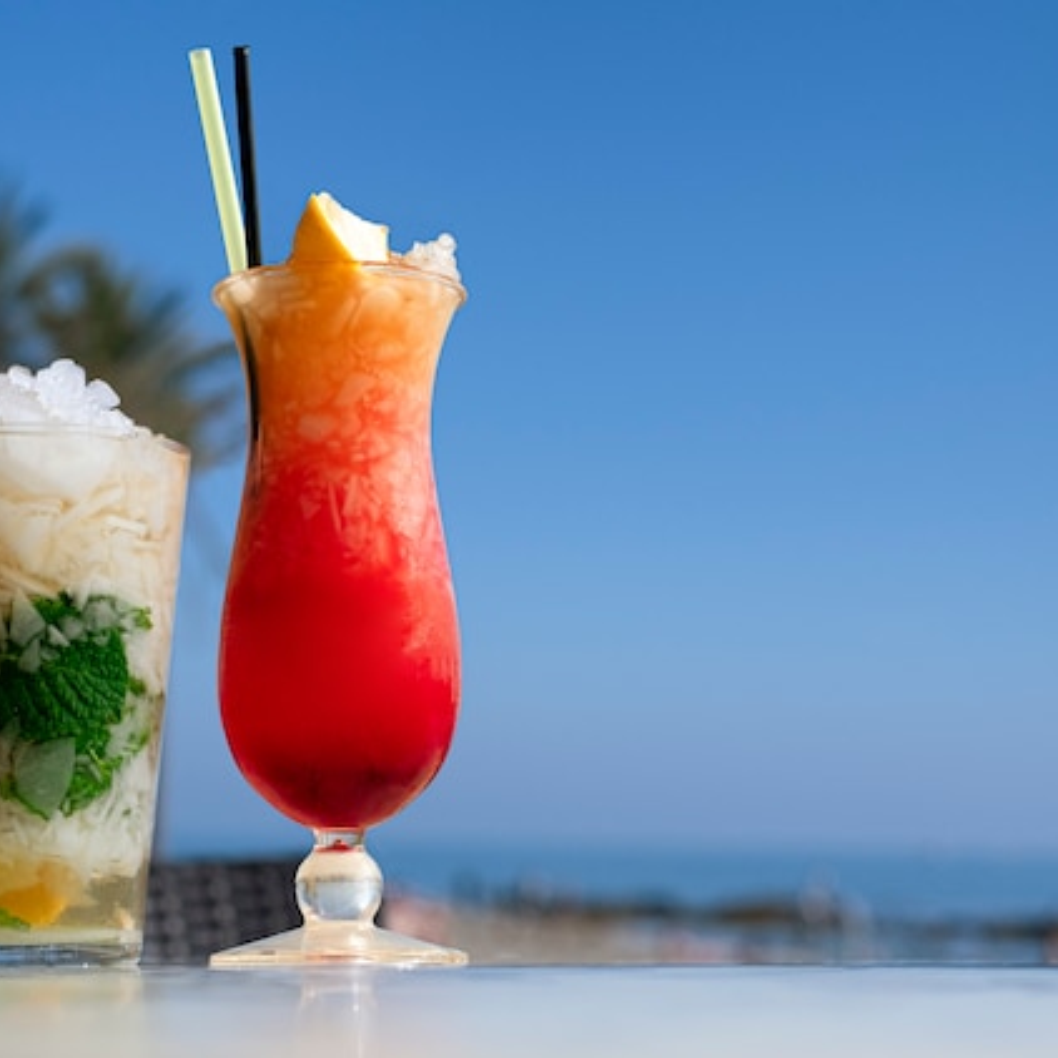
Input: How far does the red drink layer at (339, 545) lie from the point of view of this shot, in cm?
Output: Roughly 89.0 centimeters from the viewpoint.
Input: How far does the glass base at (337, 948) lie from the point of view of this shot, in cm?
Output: Roughly 81.1 centimeters from the viewpoint.
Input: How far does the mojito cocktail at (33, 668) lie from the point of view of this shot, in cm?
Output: Roughly 81.5 centimeters from the viewpoint.
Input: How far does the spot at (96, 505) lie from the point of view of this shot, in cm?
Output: Roughly 83.4 centimeters from the viewpoint.
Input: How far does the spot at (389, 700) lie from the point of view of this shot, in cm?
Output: Roughly 88.0 centimeters from the viewpoint.
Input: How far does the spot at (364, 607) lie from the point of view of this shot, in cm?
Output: Roughly 88.5 centimeters from the viewpoint.
